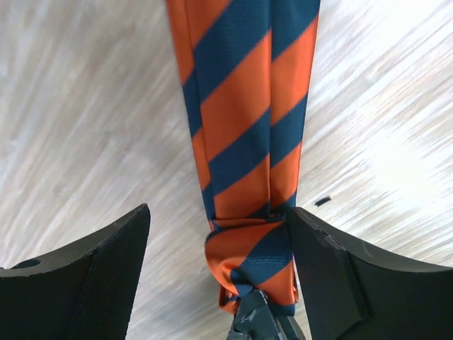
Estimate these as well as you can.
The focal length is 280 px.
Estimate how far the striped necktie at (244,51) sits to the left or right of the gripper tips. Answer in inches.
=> 0.4 to the right
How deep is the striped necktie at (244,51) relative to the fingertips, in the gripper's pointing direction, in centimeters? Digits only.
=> 3.0
